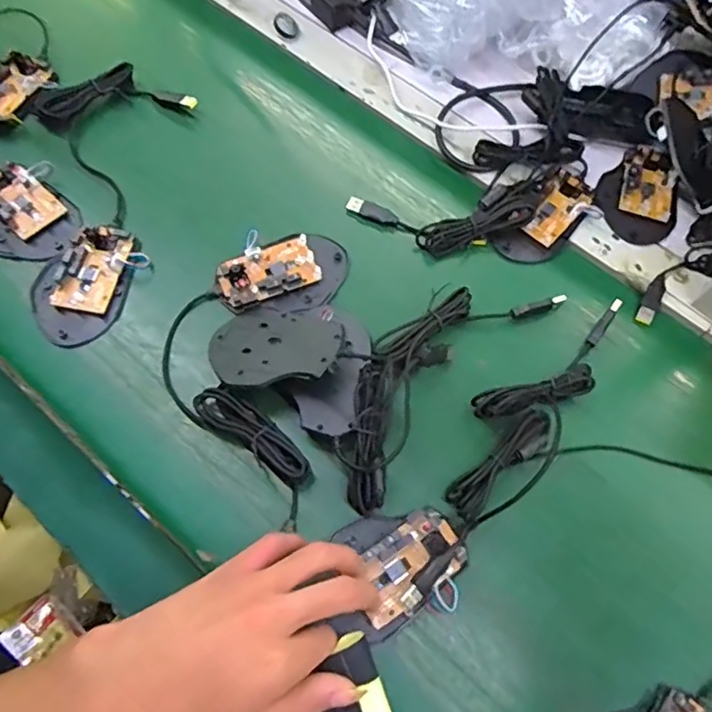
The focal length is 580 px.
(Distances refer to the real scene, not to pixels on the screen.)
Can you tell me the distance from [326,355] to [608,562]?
251 mm

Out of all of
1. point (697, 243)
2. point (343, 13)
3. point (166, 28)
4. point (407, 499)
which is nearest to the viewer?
point (407, 499)

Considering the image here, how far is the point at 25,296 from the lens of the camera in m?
0.475

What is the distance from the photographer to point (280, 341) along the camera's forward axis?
0.436 meters

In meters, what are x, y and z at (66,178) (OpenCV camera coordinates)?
(-0.265, -0.162, 0.533)

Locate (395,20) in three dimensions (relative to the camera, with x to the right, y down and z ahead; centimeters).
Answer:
(4.1, -34.8, 60.4)

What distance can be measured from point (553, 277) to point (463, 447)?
0.569ft

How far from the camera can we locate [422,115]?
0.565 metres

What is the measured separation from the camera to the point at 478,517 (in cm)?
39.6

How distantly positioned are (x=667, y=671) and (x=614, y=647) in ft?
0.107

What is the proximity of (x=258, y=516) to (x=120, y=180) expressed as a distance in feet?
1.113

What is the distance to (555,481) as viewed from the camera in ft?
1.439

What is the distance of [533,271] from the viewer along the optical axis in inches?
19.95

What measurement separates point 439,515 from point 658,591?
158 mm

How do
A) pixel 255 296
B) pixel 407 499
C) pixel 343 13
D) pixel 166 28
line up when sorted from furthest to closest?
pixel 166 28 → pixel 343 13 → pixel 255 296 → pixel 407 499

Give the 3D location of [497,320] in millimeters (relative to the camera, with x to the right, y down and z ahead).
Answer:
(118, -30, 486)

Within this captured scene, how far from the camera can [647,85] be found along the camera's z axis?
0.573 m

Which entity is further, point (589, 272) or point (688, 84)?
point (688, 84)

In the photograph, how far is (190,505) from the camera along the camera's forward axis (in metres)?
0.419

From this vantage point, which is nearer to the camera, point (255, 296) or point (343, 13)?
point (255, 296)

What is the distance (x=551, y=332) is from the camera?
48.2cm

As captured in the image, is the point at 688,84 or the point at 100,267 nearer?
the point at 100,267

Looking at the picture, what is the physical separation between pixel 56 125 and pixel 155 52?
0.298m
